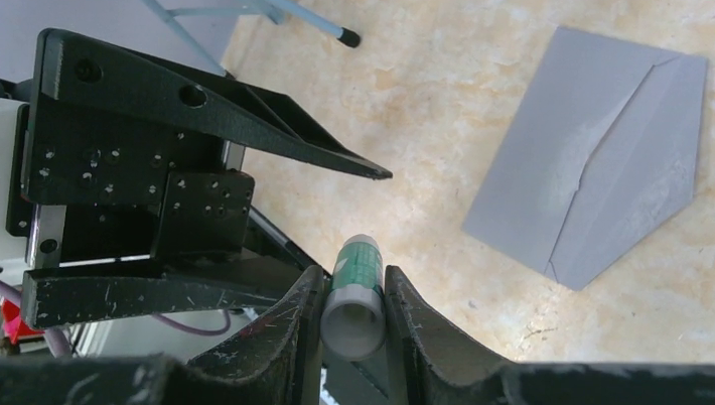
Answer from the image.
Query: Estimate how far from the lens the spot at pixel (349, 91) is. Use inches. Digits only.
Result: 22.2
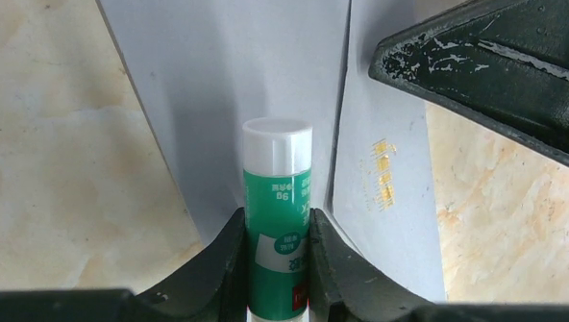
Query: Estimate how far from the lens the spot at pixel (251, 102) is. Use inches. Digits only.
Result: 5.6
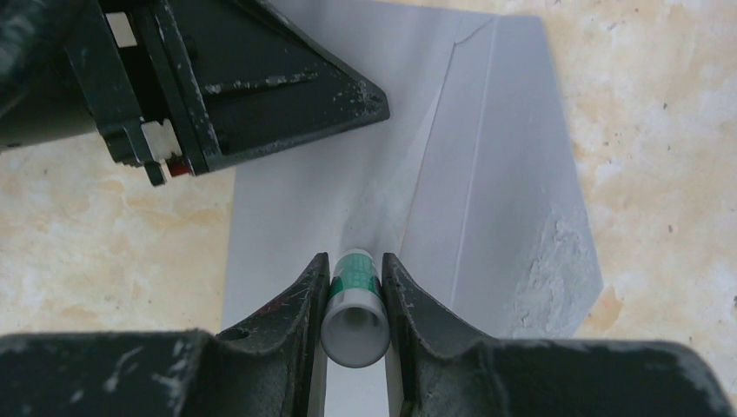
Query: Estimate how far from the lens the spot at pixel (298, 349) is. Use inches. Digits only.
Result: 2.8
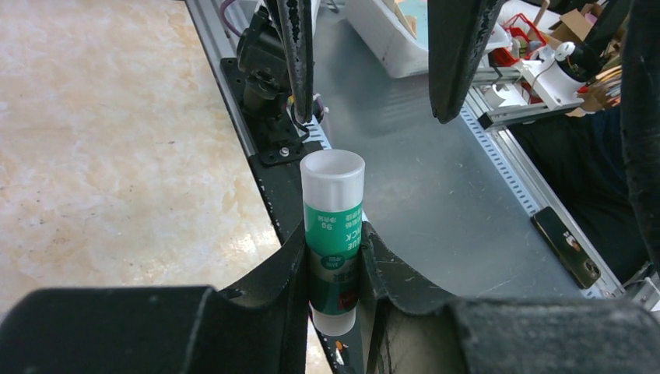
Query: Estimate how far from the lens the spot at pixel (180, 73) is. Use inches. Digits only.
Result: 19.1
